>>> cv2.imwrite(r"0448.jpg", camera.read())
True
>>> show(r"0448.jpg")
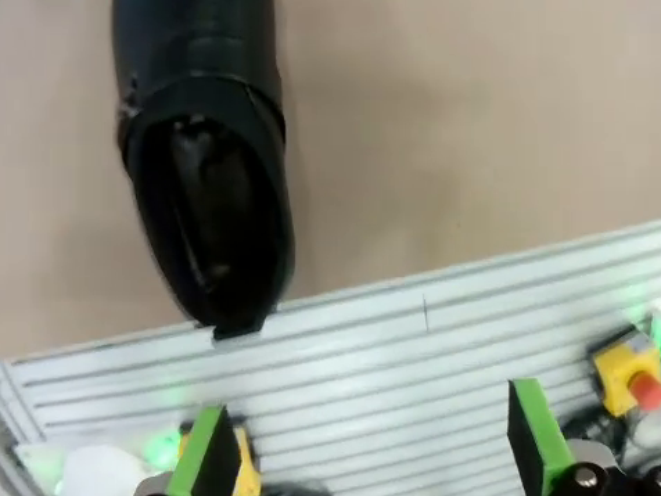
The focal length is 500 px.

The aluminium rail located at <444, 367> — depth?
53.8 cm

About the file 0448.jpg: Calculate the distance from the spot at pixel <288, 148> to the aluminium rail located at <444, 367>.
34.3 cm

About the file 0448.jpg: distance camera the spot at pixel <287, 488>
58.6 cm

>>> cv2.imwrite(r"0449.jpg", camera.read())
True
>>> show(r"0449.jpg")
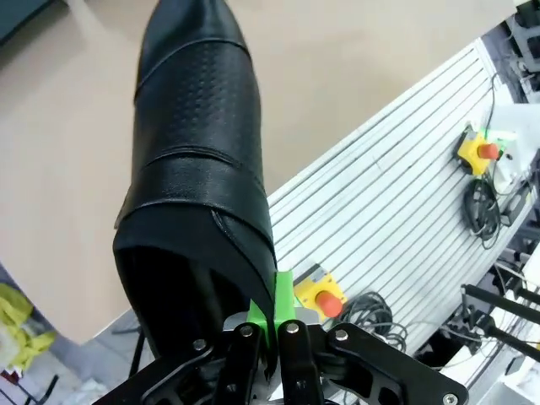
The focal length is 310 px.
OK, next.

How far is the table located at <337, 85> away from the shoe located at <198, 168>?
33.3 cm

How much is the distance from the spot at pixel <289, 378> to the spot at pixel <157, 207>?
8.1 cm

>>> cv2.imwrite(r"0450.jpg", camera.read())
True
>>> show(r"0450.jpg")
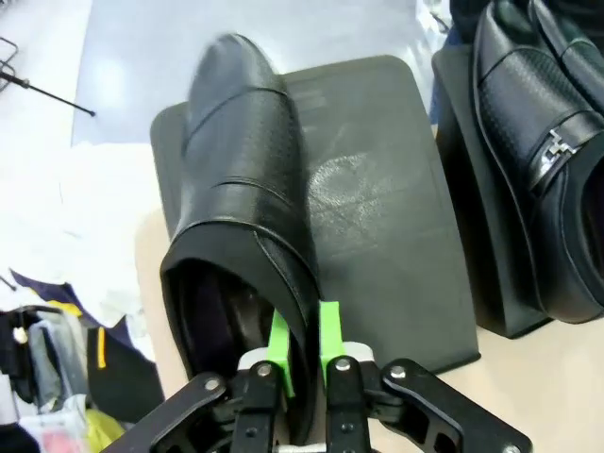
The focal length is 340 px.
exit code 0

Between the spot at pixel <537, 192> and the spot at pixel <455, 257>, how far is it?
7.8 cm

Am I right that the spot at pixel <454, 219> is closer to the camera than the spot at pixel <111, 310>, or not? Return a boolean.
true

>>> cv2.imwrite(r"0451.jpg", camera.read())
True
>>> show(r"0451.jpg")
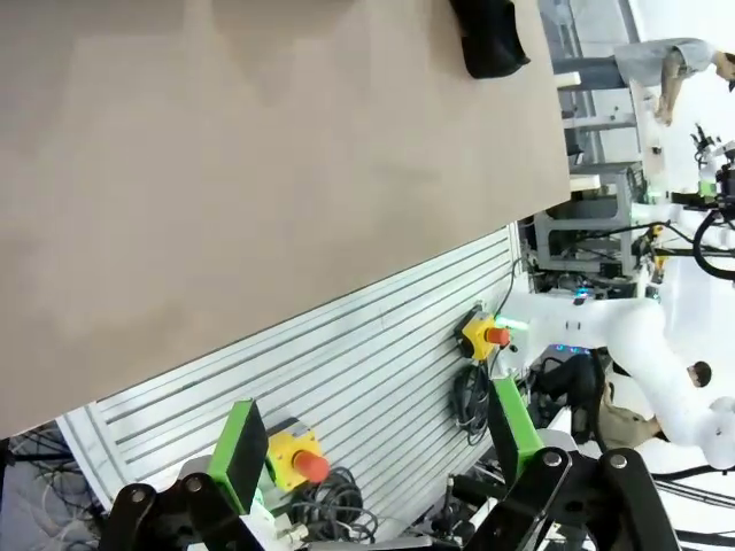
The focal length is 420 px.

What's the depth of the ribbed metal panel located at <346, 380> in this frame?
67.8 cm

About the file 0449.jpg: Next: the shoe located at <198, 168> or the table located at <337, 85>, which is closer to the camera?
the shoe

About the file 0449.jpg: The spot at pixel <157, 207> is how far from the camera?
11.8 cm

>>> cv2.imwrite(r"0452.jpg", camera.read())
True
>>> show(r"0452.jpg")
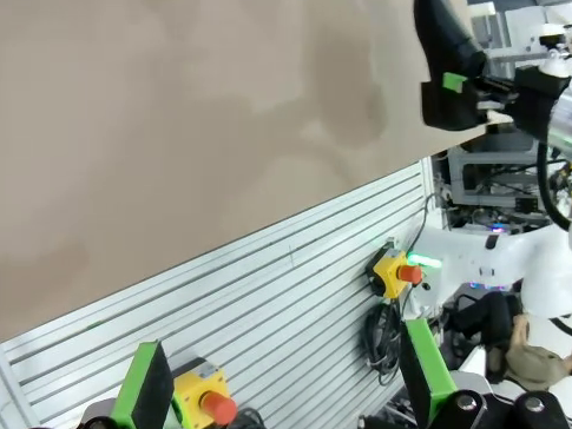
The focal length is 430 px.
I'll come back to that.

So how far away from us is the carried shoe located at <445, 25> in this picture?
53.4 cm

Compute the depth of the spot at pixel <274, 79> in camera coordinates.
49.0 cm

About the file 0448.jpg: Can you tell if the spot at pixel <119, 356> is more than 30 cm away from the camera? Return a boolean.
true

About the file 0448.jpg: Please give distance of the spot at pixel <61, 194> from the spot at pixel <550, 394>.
57.2 cm

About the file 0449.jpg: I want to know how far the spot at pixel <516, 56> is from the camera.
168.0 cm

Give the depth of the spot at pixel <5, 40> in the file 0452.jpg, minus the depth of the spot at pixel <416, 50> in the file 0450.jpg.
-106.1 cm

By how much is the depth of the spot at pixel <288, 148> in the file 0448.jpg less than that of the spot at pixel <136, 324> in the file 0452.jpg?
23.5 cm

